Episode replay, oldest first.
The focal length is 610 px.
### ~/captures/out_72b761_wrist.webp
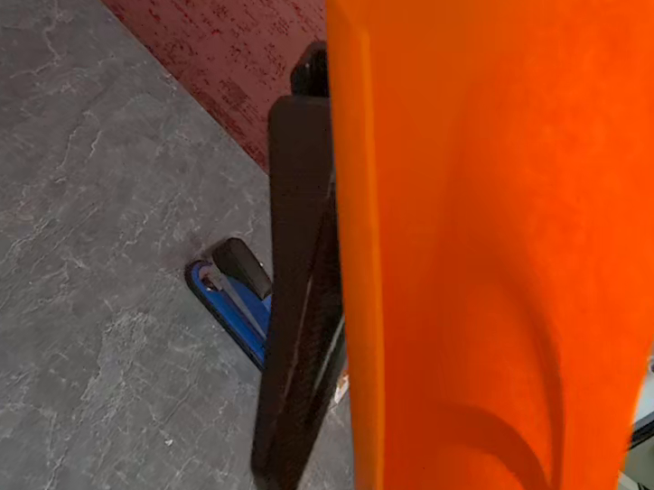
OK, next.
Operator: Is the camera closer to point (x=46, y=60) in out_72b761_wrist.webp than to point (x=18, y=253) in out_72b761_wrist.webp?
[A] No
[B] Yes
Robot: [A]
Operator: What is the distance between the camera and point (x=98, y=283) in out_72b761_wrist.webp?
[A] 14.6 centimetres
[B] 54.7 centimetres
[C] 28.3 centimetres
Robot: [B]
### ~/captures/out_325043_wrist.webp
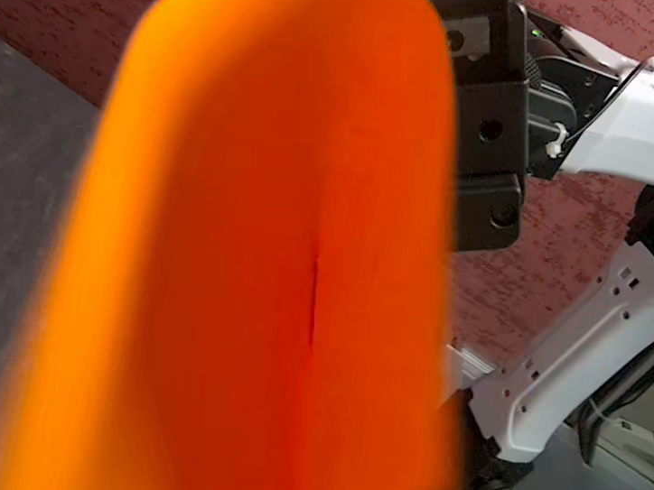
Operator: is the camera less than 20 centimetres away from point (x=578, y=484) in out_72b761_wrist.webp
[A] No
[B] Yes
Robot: [B]
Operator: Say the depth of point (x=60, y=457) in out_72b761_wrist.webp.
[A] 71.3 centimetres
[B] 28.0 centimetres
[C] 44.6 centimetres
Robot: [C]
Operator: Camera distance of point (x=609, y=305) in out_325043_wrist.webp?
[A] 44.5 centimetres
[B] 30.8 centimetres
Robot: [A]
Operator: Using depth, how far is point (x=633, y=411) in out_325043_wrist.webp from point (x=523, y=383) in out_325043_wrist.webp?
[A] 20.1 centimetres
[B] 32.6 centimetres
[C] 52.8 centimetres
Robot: [C]
